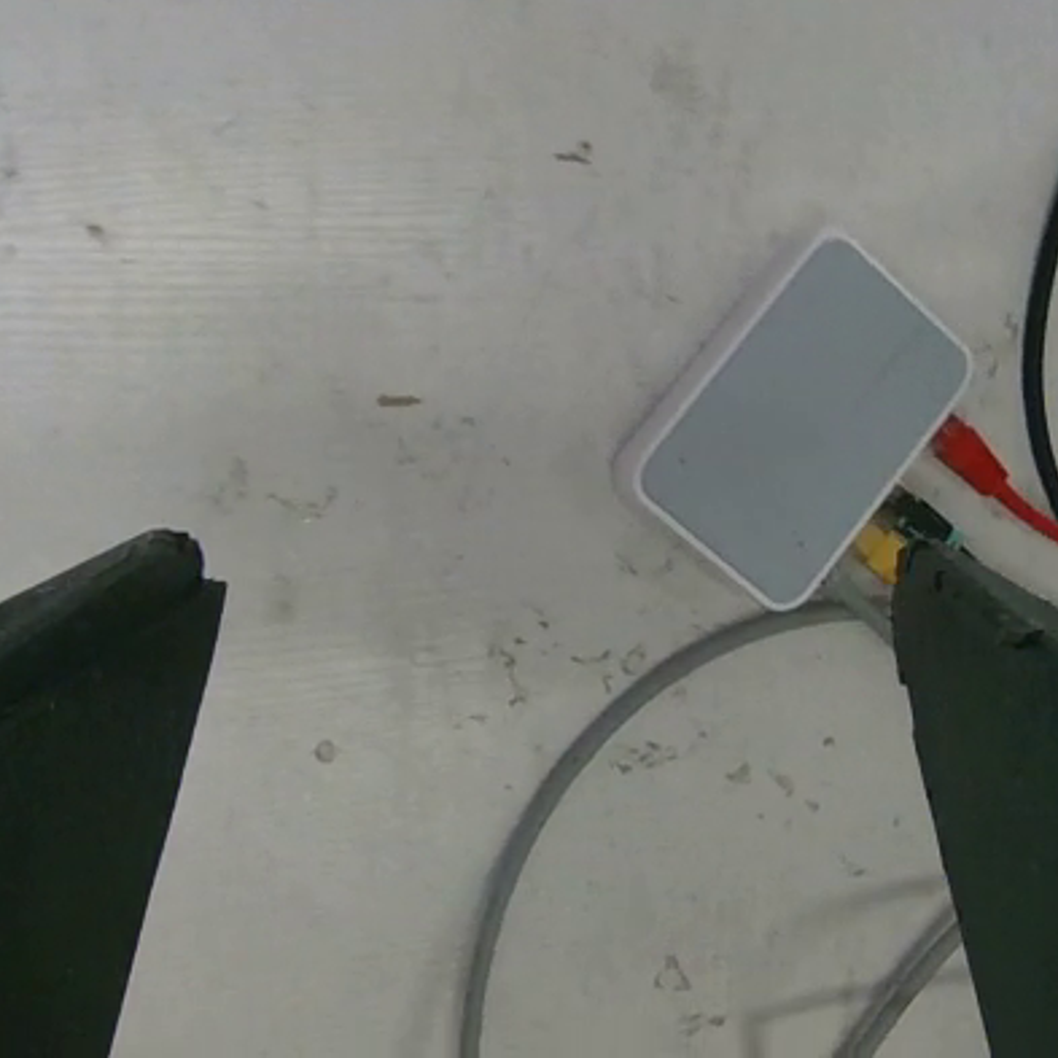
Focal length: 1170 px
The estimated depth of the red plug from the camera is 376 millimetres.
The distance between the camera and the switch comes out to 354 millimetres.
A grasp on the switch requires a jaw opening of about 102 millimetres.
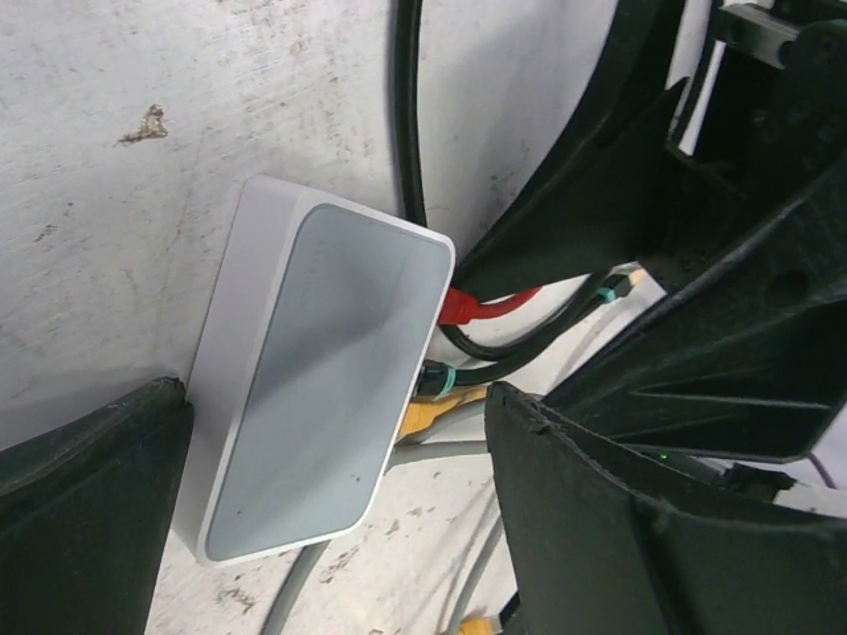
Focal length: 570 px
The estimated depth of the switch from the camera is 155 millimetres.
